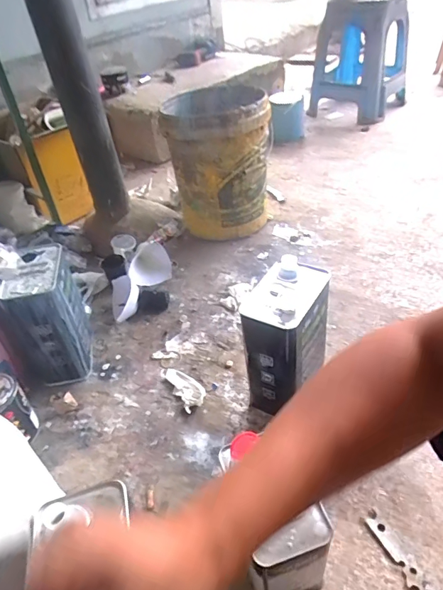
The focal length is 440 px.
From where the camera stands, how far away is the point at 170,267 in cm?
122.0

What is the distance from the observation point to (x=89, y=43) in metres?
1.861

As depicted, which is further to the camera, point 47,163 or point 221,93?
point 47,163

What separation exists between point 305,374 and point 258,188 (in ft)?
1.911

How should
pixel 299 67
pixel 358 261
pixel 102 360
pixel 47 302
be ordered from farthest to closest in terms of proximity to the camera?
pixel 299 67
pixel 358 261
pixel 102 360
pixel 47 302

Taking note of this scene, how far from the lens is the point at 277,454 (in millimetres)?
304

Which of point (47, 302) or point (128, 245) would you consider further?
point (128, 245)

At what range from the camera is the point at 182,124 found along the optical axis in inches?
42.94

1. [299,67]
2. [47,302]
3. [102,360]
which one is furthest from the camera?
[299,67]

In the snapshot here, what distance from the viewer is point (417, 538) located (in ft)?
2.196

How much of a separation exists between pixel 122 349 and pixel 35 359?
195mm

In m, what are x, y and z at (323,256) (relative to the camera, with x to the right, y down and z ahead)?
(0.285, -0.108, 1.219)

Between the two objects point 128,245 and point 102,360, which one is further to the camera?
point 128,245

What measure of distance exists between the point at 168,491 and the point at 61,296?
415 millimetres

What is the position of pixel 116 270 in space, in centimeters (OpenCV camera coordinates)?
(-28.1, -6.5, 116.1)

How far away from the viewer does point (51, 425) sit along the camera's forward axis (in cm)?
88.5

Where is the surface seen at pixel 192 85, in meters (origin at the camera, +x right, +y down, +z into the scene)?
(-0.124, -0.885, 1.839)

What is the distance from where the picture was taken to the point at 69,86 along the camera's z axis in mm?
1086

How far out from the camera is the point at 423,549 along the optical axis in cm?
65.8

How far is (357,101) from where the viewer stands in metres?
1.820

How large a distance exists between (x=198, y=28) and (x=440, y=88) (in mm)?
1181

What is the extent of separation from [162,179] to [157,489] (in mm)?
1201

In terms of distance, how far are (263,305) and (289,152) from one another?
116.5 cm
